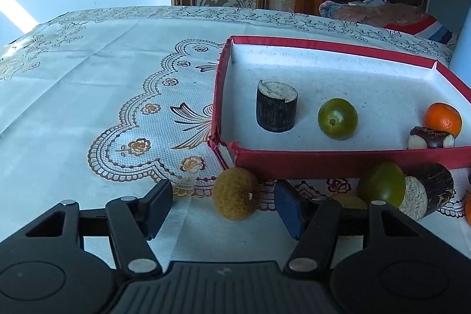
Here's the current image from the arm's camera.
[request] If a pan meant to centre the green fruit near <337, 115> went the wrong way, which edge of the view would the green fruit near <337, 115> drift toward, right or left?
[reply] right
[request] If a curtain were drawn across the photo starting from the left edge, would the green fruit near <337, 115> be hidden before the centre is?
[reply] no
